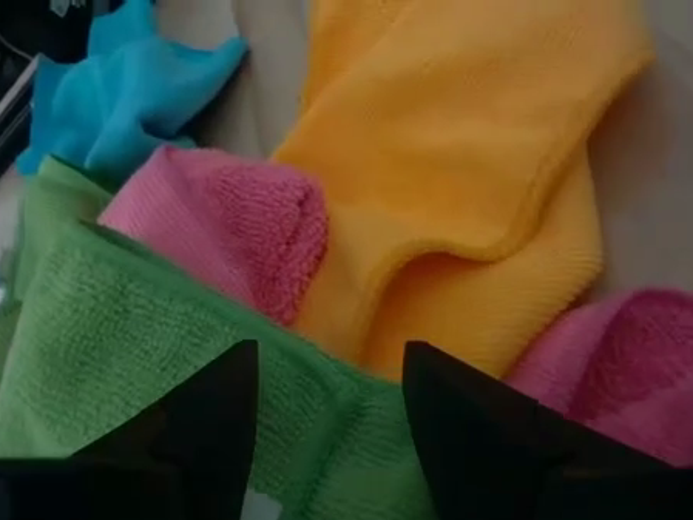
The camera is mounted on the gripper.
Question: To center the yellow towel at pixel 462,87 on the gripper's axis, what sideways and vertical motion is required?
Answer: Right by 1.7 in, up by 2.4 in

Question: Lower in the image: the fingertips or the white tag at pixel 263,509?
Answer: The white tag at pixel 263,509

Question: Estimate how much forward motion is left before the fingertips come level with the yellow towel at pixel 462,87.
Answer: 3.0 in

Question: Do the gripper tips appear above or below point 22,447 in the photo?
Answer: Above

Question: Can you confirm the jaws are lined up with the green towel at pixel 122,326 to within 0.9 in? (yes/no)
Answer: No

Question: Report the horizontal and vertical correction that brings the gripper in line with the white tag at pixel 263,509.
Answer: Left by 0.7 in, down by 1.3 in

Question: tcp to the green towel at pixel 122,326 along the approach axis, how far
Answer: 1.0 in

